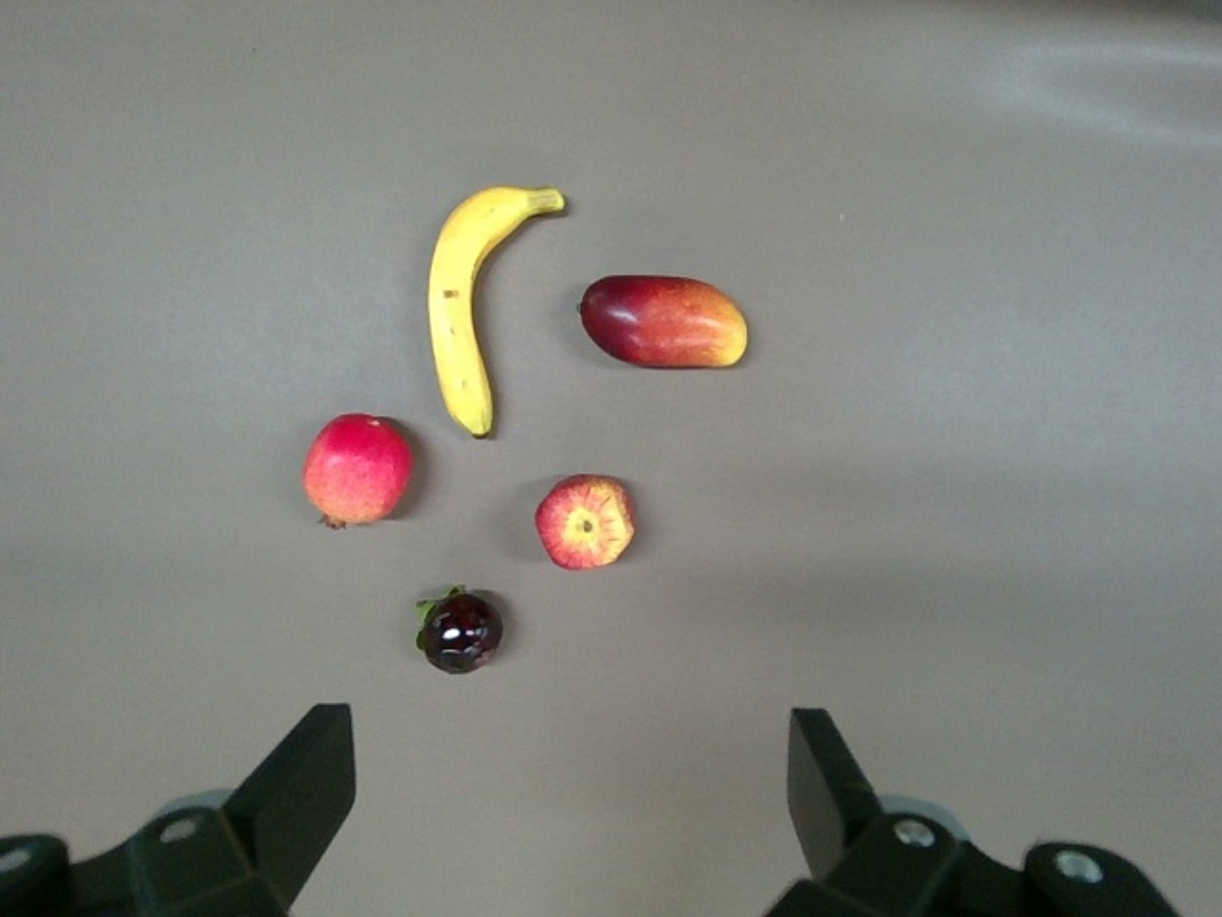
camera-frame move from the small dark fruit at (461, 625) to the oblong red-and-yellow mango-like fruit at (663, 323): 148 millimeters right, 218 millimeters up and 28 millimeters back
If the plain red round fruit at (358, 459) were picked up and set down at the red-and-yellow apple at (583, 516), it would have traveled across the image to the right.
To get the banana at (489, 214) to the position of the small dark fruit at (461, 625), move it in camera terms 23 millimeters left, 301 millimeters down and 10 millimeters forward.
